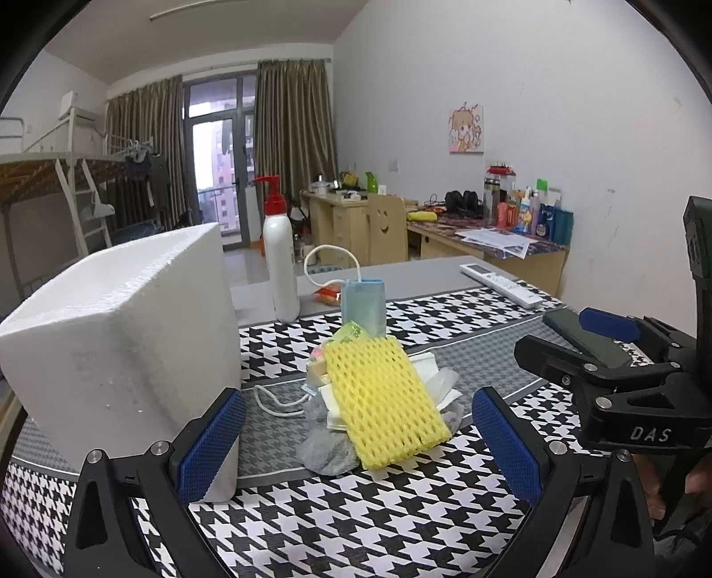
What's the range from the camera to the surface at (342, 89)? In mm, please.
2661 millimeters

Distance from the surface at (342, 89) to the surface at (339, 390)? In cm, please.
378.6 centimeters

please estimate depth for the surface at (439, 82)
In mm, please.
1273 millimeters

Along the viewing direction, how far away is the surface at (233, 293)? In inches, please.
18.4 inches

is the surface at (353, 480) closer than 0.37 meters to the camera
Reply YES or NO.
YES

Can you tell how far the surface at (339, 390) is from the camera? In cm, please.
19.7 centimeters

